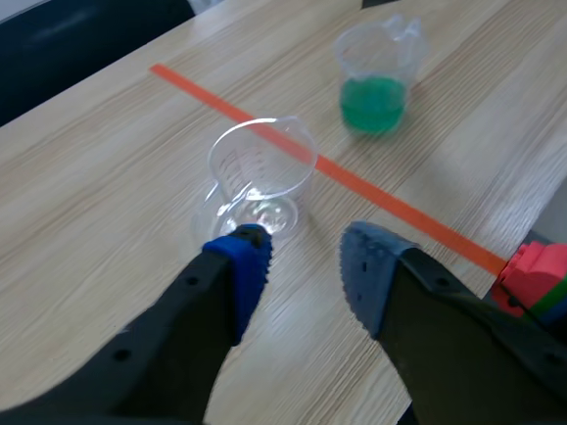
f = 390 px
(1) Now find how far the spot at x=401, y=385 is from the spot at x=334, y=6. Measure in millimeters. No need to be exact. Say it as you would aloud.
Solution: Five hundred eighty-three millimetres
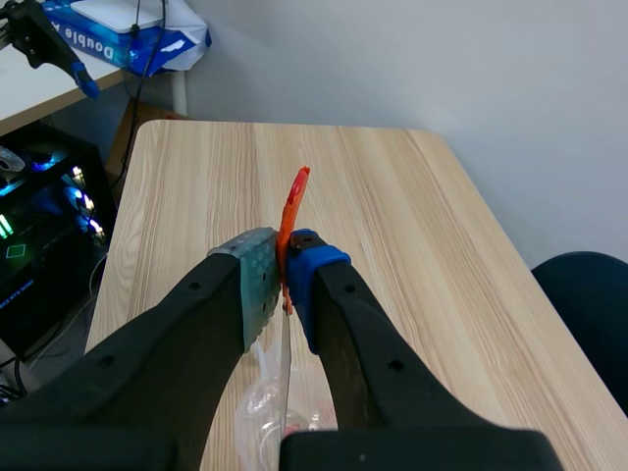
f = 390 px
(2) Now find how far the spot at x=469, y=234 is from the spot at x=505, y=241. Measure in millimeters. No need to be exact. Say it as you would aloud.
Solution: Sixty millimetres
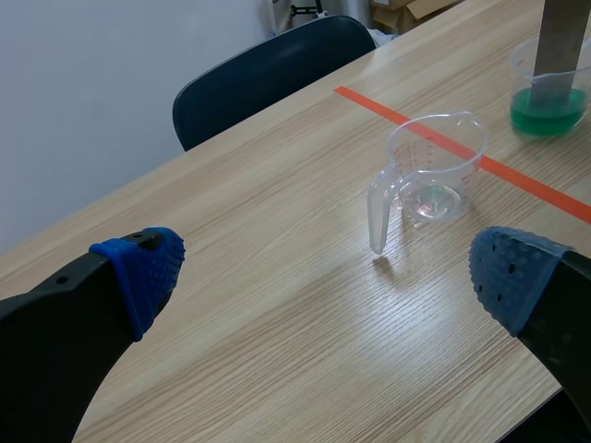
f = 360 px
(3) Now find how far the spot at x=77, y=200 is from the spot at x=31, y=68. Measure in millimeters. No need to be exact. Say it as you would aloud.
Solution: Two hundred fifty-five millimetres
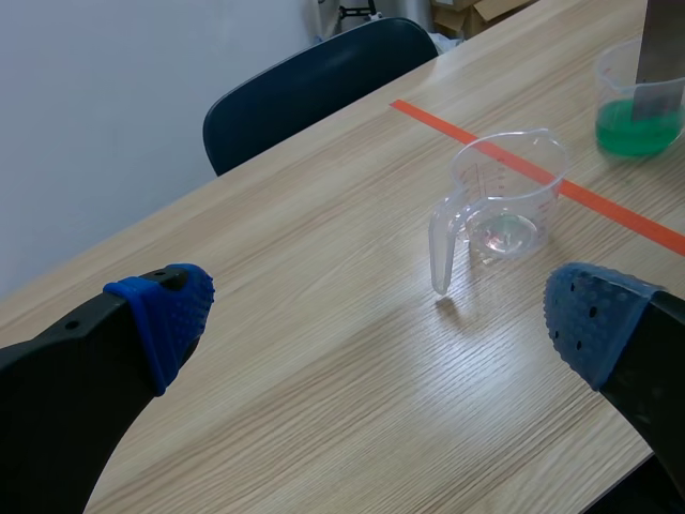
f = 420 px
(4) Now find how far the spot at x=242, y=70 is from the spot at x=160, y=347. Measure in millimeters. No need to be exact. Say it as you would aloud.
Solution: One thousand four hundred sixteen millimetres
